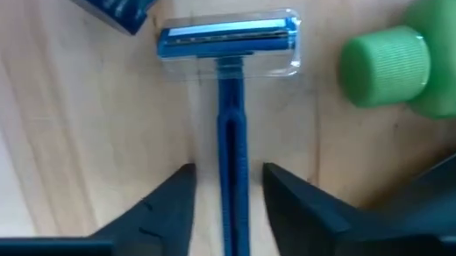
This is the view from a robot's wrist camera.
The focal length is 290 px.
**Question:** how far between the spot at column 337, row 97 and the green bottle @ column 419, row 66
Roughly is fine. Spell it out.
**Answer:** twenty-three millimetres

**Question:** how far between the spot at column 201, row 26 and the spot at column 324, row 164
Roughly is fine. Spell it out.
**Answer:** sixty-three millimetres

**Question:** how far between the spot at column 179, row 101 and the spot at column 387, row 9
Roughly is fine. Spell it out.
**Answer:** seventy-one millimetres

